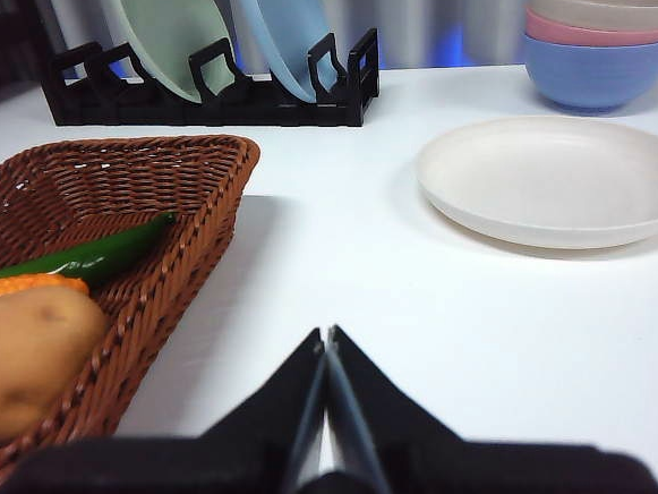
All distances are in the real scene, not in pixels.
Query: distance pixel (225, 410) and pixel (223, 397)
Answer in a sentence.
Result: The actual distance between pixel (225, 410) and pixel (223, 397) is close to 9 mm.
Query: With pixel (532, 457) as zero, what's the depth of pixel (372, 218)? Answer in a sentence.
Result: The distance from the camera to pixel (372, 218) exceeds that to pixel (532, 457) by 337 mm.
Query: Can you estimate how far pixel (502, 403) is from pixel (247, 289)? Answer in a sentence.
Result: Taking depth into account, pixel (247, 289) and pixel (502, 403) are 167 mm apart.
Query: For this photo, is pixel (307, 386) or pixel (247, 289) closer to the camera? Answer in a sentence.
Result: Comparing pixel (307, 386) with pixel (247, 289), the nearer to the camera is pixel (307, 386).
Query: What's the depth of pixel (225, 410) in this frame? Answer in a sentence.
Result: From the viewpoint of this photo, pixel (225, 410) is 249 mm away.
